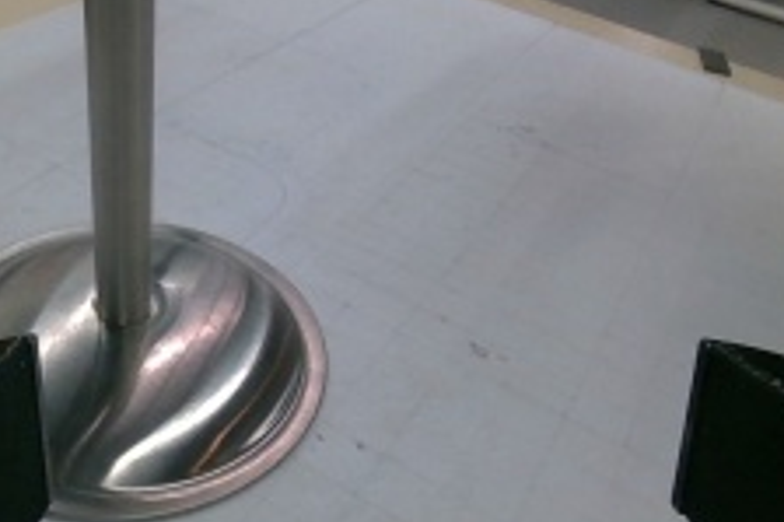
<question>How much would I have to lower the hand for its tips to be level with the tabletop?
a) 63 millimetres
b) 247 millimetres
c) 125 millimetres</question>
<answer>c) 125 millimetres</answer>
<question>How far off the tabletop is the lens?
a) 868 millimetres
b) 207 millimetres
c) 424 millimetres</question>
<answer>b) 207 millimetres</answer>
